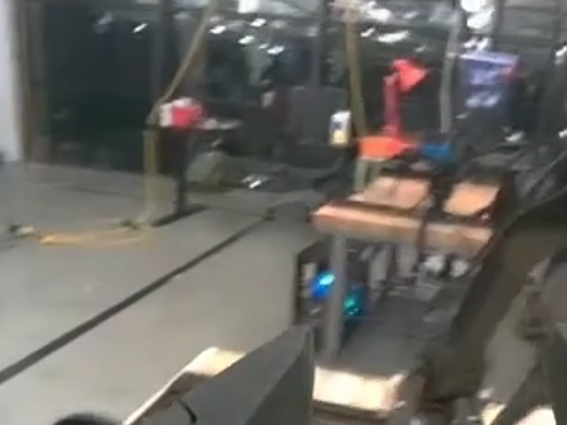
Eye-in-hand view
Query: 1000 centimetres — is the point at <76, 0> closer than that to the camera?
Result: Yes.
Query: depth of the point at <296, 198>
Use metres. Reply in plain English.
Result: In camera coordinates, the point at <296, 198> has a depth of 4.695 metres.
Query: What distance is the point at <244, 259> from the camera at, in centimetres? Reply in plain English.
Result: The distance from the camera to the point at <244, 259> is 401.6 centimetres.
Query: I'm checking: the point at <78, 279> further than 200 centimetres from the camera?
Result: Yes.
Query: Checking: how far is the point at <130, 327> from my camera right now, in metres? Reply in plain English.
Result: Relative to the camera, the point at <130, 327> sits at a depth of 3.015 metres.
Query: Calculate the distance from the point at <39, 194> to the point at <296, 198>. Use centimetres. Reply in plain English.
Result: Straight-line distance, the point at <39, 194> to the point at <296, 198>: 203.9 centimetres.
